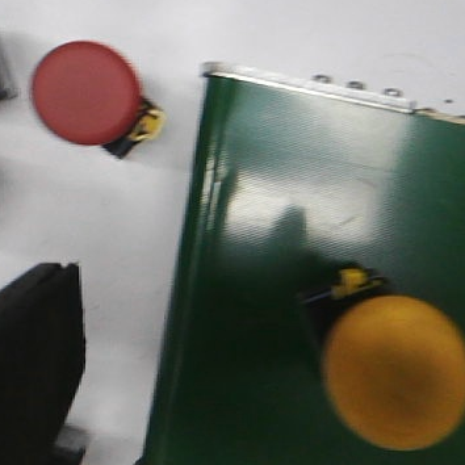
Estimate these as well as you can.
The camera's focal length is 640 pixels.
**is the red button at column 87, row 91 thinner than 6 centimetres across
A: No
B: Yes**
B

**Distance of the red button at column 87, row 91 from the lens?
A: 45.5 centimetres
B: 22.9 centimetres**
B

